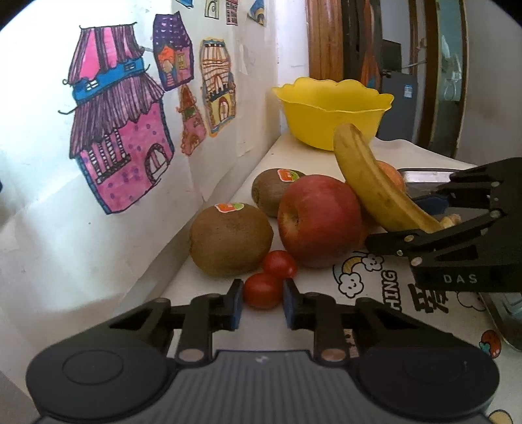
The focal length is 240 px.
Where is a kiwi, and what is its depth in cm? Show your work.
Location: (231, 243)
Endpoints: (189, 241), (272, 239)
Size in the image = √((272 − 189)² + (241 − 239)²) = 83 px
True size ≈ 6.0 cm
Depth = focal length × true size / size in the image = 240 × 6.0 / 83 = 17.3 cm
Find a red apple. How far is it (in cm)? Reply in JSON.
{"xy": [319, 221], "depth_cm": 15.5}
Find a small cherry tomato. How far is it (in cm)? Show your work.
Location: (263, 289)
Endpoints: (263, 273), (263, 309)
Size in the image = 309 − 273 = 36 px
True size ≈ 2.4 cm
Depth = focal length × true size / size in the image = 240 × 2.4 / 36 = 16.0 cm
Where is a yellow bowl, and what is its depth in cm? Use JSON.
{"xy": [305, 108], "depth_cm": 33.4}
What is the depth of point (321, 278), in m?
0.18
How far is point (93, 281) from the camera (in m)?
0.10
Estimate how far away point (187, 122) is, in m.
0.18
